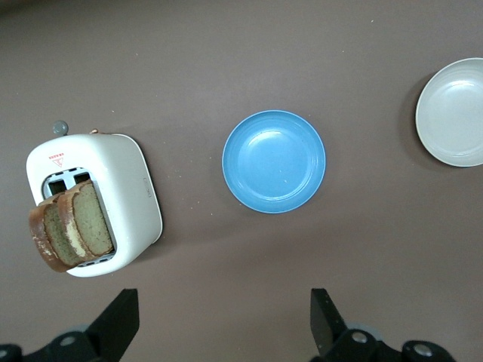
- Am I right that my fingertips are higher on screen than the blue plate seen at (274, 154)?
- No
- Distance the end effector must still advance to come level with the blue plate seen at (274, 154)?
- 422 millimetres
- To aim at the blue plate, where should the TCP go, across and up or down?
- Right 69 millimetres, up 85 millimetres
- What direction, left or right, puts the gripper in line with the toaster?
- Left
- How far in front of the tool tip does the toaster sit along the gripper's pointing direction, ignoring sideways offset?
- 276 millimetres
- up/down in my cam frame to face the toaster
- Up
